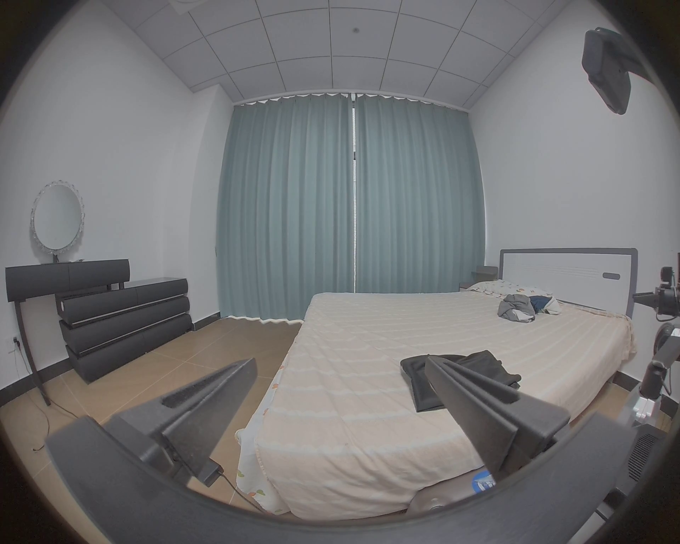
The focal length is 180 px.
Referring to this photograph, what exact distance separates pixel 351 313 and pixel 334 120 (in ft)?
7.279

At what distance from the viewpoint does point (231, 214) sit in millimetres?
1940

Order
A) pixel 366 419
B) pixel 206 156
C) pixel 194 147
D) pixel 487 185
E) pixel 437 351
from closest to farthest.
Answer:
pixel 366 419, pixel 437 351, pixel 194 147, pixel 206 156, pixel 487 185

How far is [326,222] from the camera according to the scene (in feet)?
6.375

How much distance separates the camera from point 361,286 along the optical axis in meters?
2.000

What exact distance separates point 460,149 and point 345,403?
287.1 cm

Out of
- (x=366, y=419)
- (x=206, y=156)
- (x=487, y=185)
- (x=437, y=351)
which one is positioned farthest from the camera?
(x=487, y=185)

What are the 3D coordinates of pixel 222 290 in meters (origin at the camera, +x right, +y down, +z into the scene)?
(-1.426, 0.215, 2.019)

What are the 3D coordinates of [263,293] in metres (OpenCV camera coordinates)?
(-0.878, 0.241, 2.040)

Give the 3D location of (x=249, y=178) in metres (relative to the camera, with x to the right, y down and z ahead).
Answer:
(-1.067, -1.115, 1.903)

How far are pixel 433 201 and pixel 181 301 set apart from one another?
2.891 meters

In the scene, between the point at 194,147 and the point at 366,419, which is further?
the point at 194,147

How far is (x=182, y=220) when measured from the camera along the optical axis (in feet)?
4.861

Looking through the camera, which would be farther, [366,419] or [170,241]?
[170,241]

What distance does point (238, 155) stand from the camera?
6.148 feet

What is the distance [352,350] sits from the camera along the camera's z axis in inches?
23.52

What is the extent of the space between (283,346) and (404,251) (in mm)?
1556

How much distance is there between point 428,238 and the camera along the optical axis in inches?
76.97

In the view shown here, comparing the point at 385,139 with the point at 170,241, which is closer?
the point at 170,241

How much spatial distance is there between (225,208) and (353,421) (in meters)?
2.402

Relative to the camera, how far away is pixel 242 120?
182.6 centimetres

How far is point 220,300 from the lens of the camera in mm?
2028

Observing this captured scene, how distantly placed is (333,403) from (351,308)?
0.831 meters
